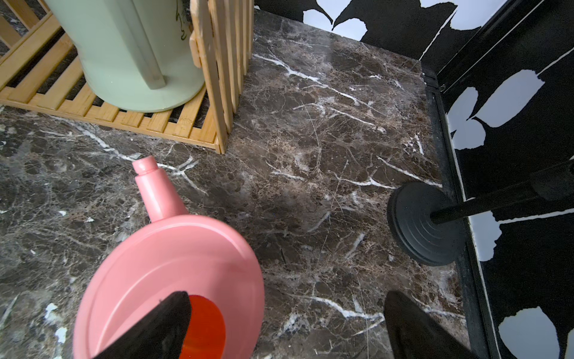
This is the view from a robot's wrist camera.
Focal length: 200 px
**How far is the round black stand at (433, 243) in front of your fingers, counting only the gripper's forward direction?**
6 in more.

**In this wrist-cam shot, is the sage-green container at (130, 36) on the left or the right side of the fingers?**
The sage-green container? left.

**Is the sage-green container beyond where the jaws end up after a 10 in advance along their pointing direction? (Y/N)**
N.

